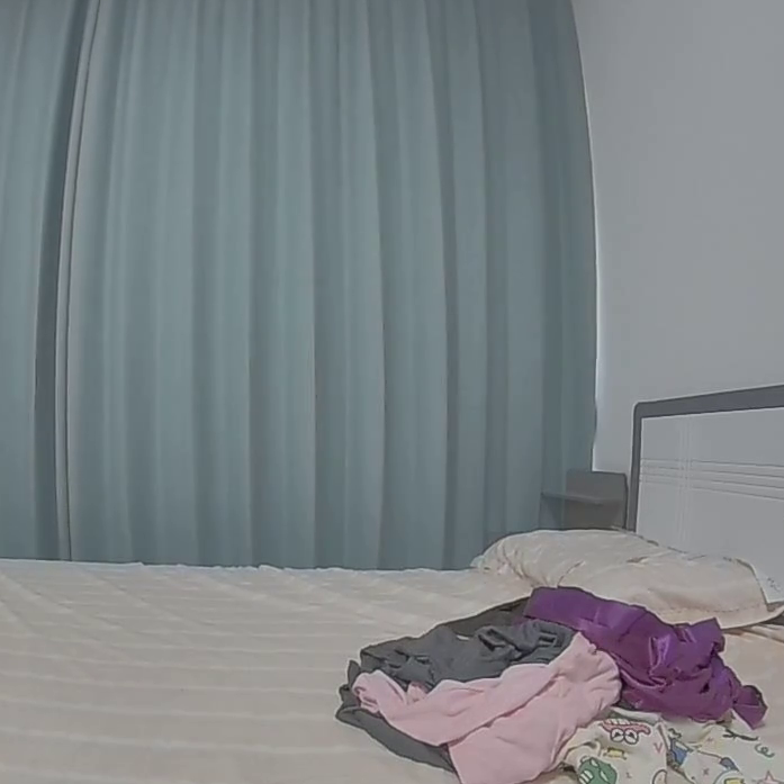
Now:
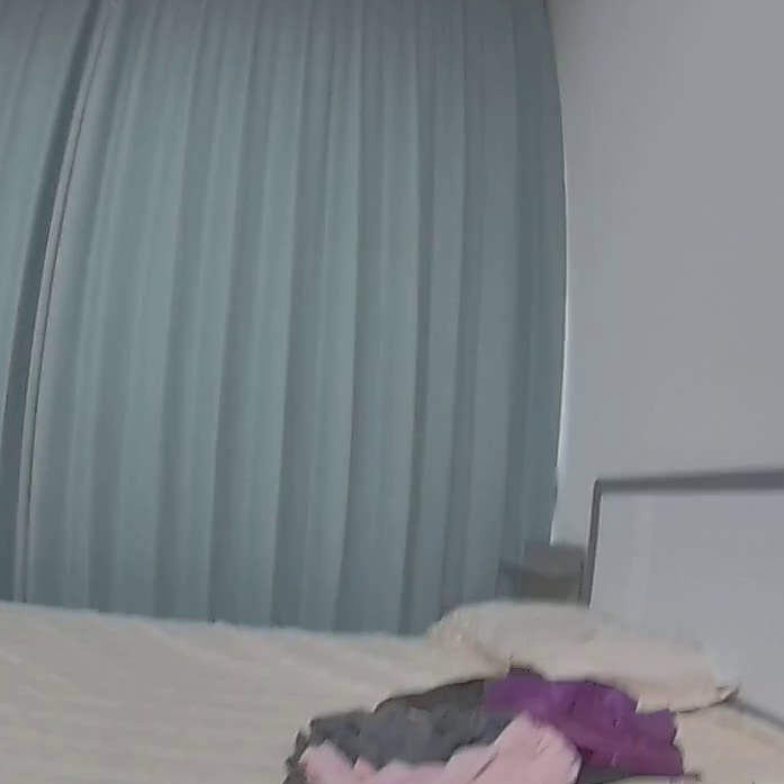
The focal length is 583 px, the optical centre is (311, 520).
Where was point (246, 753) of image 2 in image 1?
[300, 683]
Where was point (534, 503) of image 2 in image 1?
[574, 430]
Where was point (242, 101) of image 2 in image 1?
[247, 46]
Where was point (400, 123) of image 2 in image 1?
[411, 55]
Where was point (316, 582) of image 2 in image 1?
[358, 520]
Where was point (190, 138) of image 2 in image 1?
[198, 88]
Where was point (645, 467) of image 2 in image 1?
[684, 389]
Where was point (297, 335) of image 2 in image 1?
[323, 277]
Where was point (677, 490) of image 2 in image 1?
[719, 409]
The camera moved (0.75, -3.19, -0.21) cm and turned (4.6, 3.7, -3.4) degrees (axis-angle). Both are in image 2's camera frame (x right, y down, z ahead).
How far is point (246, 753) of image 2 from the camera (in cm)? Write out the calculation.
In image 1: (300, 683)
Lens distortion: too large to triangulate
Estimated depth ≈ 75.4 cm
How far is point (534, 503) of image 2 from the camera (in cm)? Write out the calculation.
In image 1: (574, 430)
Lens distortion: too large to triangulate
Estimated depth ≈ 190.5 cm
